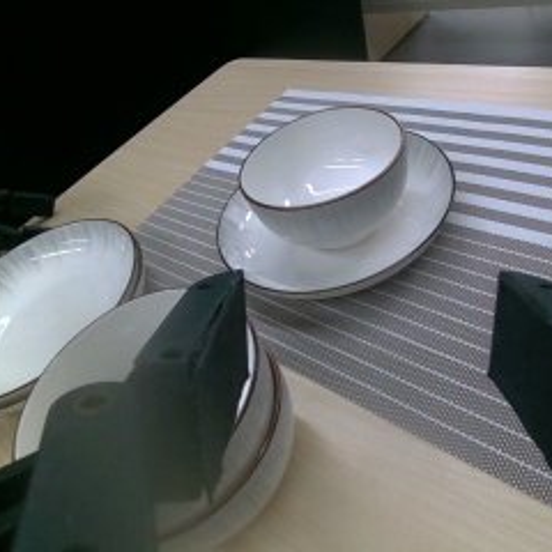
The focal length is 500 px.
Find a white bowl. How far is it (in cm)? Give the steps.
Location: (323, 171)
Edge pixels: (240, 177), (403, 177)
Apparent span = 403 - 240 = 163 px
Physical span ~ 11.4 cm
Depth = focal length * physical span / apparent span = 500 * 11.4 / 163 = 35.0 cm
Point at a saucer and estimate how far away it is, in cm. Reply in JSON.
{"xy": [293, 270], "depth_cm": 36.5}
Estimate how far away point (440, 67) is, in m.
0.521
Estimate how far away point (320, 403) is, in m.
0.294
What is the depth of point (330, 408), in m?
0.290
